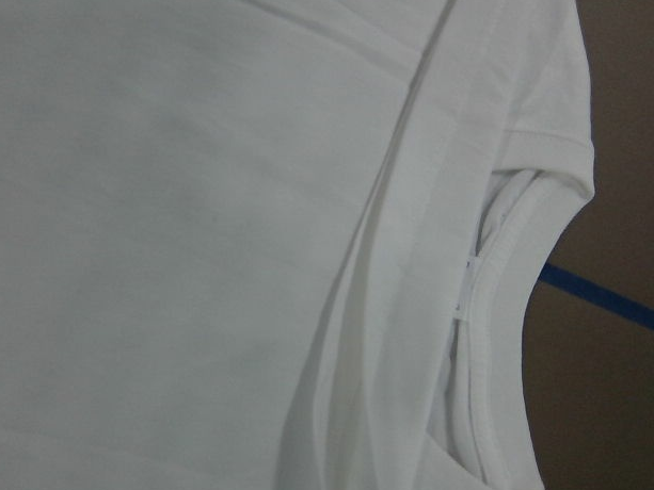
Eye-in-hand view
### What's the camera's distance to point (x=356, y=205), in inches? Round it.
8

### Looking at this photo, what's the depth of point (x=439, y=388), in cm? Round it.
21

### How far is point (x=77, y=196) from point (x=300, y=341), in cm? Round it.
10

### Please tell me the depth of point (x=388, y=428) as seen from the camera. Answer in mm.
196

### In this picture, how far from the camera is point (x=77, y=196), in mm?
185

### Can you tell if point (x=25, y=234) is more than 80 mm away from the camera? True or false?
true

